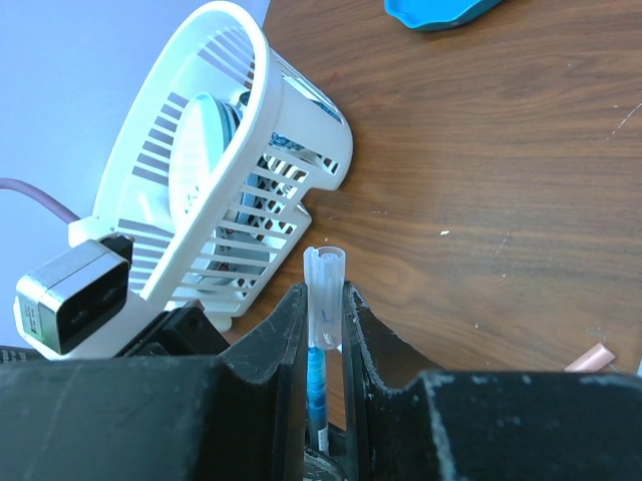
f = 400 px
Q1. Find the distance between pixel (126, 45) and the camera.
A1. 23 inches

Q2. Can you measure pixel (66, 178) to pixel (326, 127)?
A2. 16 inches

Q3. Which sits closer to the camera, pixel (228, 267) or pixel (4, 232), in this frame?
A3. pixel (228, 267)

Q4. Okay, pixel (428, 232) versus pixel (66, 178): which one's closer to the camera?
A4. pixel (428, 232)

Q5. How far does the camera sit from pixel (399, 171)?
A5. 16 inches

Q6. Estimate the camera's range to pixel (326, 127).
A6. 16 inches

